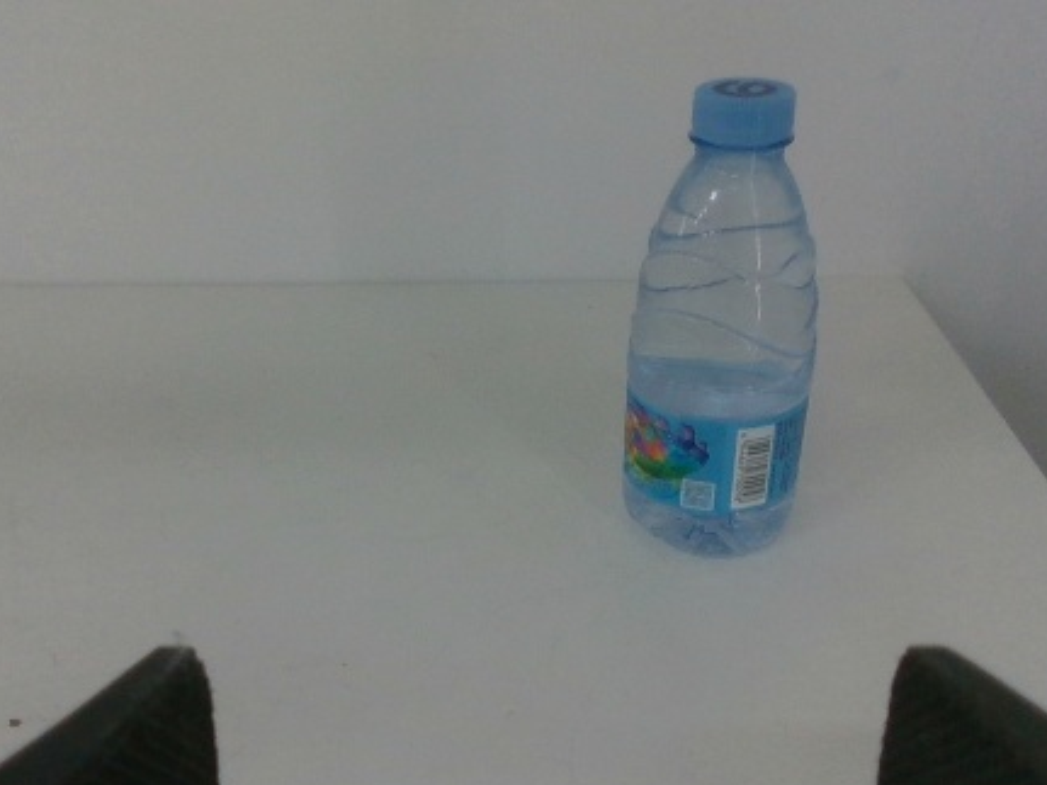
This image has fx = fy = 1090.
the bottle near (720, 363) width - 59 millimeters
